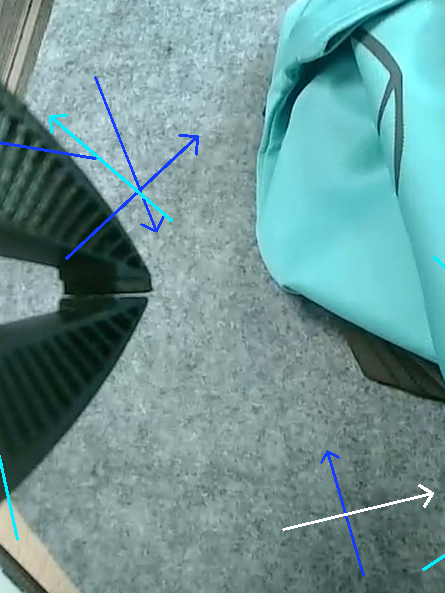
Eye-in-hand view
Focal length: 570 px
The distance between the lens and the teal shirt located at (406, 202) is 191 millimetres.
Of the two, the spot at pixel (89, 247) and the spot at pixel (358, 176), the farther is the spot at pixel (358, 176).
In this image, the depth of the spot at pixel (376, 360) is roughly 227 millimetres.
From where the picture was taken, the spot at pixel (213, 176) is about 276 millimetres away.
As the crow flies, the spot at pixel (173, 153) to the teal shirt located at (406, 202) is 133 millimetres.
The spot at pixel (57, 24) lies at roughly 326 millimetres from the camera.
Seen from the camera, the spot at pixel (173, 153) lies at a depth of 284 millimetres.
